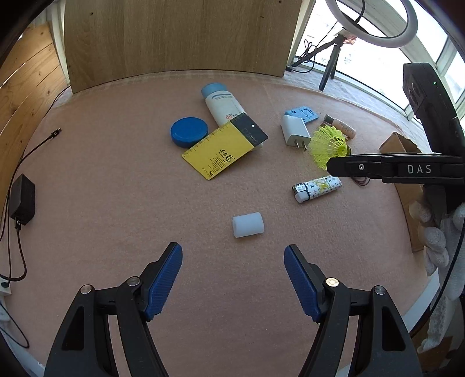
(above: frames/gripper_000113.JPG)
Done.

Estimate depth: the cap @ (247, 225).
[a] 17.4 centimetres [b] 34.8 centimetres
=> a
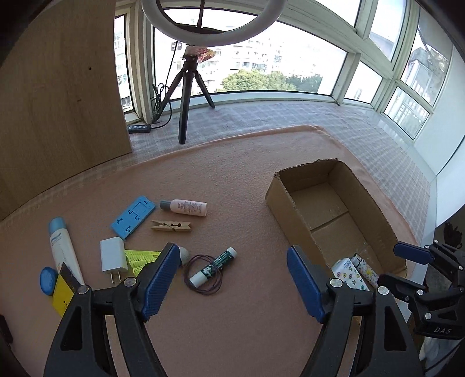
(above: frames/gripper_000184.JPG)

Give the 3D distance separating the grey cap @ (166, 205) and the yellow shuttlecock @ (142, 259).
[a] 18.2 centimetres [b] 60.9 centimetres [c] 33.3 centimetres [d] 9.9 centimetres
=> d
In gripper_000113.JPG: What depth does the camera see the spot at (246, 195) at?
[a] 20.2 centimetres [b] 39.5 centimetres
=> a
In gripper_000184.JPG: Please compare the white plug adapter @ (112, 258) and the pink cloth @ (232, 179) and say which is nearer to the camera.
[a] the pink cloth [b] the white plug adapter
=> b
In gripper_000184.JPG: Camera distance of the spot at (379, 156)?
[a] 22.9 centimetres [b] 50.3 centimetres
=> b
